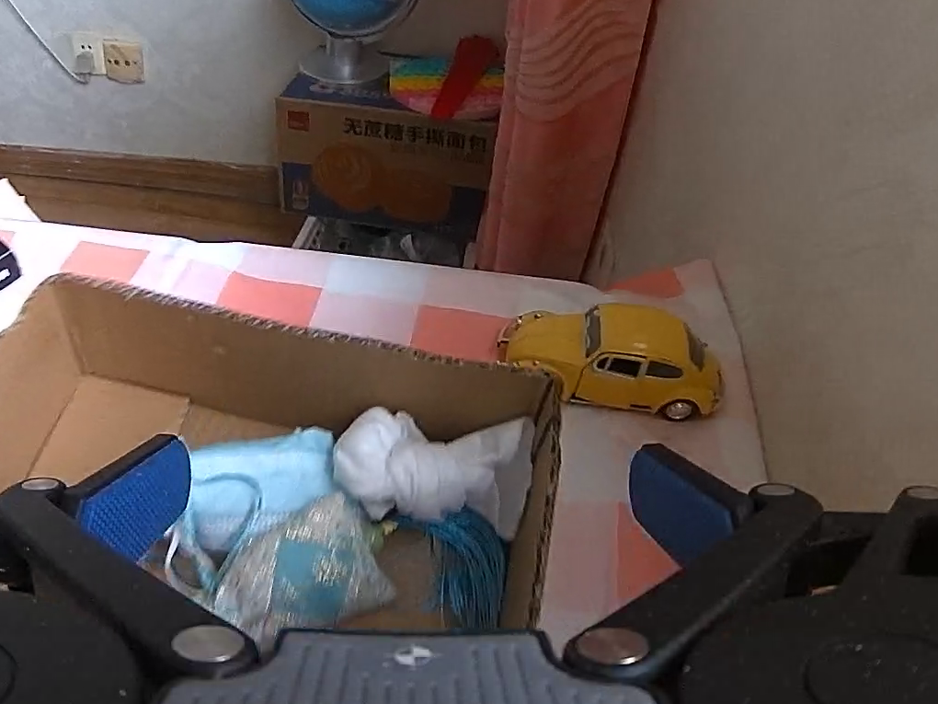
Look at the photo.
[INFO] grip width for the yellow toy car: 51 mm
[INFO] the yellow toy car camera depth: 319 mm
